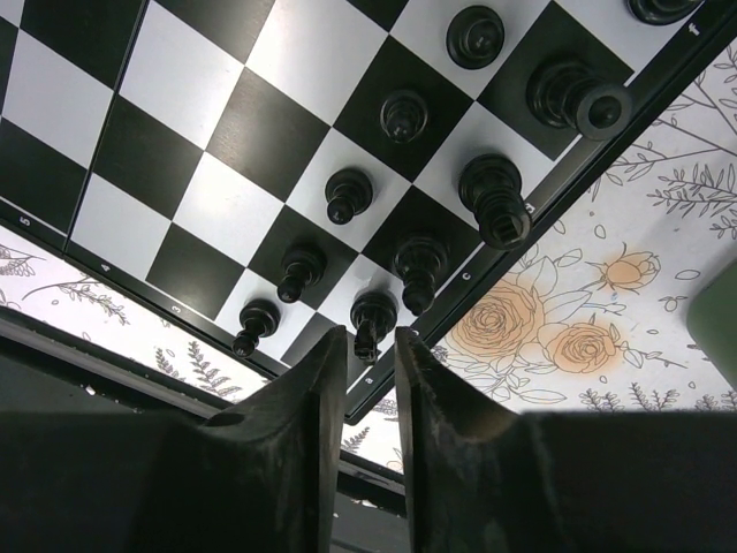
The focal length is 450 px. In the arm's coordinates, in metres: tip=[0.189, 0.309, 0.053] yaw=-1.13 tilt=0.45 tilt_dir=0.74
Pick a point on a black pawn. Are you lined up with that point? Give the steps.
Black pawn: pixel (371, 313)
Where the gripper would land: (369, 334)
Gap right in the picture ≈ -0.001 m
Gap up in the picture ≈ 0.000 m
Picture right, in the arm's axes = (cos(yaw), sin(yaw)) = (cos(-1.13), sin(-1.13)) = (0.427, -0.904)
Picture up, in the arm's axes = (-sin(yaw), cos(yaw)) = (0.904, 0.427)
Move = gap right × picture right + gap up × picture up = -0.001 × (0.427, -0.904) + 0.000 × (0.904, 0.427) = (0.000, 0.001) m
Goal = tip + move = (0.189, 0.309) + (0.000, 0.001) = (0.189, 0.310) m
Distance to move = √(0.000² + 0.001²) = 0.001 m
Lined up (within 0.02 m)? 0.001 < 0.02, so yes
